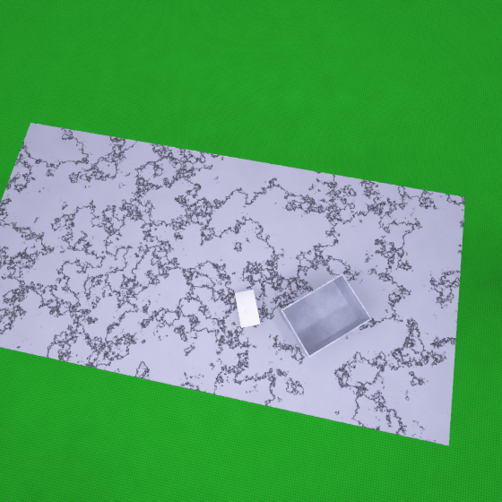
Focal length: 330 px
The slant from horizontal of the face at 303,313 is 0 degrees.
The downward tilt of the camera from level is 78 degrees.
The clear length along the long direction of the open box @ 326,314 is 17.5cm.
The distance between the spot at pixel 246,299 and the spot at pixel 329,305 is 23.2cm.
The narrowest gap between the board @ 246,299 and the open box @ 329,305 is 5.6cm.
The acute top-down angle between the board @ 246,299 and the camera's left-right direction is 79 degrees.
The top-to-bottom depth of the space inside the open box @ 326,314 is 9.9cm.
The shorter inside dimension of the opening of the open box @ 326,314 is 12.4cm.
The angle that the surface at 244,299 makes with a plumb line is 90 degrees.
